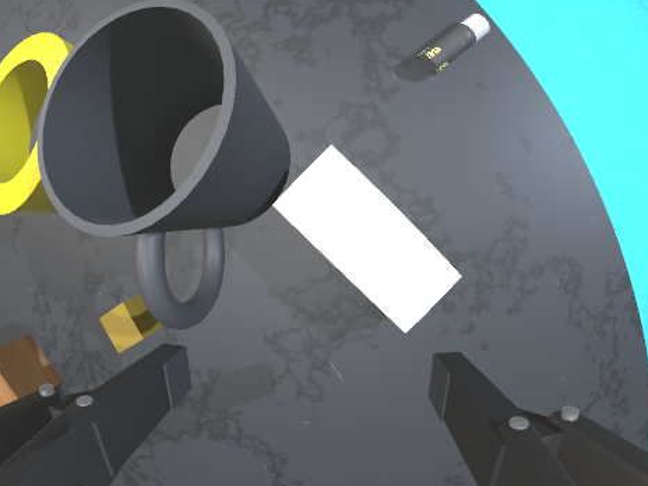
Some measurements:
The distance from the camera to the mug near 154,136 is 14.4 centimetres.
In camera coordinates, the block near 367,239 has a depth of 14.0 centimetres.
The battery near 453,43 is at a depth of 14.7 centimetres.
Straight-line distance, the block near 367,239 to pixel 422,152: 6.2 centimetres.
The camera sees pixel 292,362 at a depth of 17.6 centimetres.
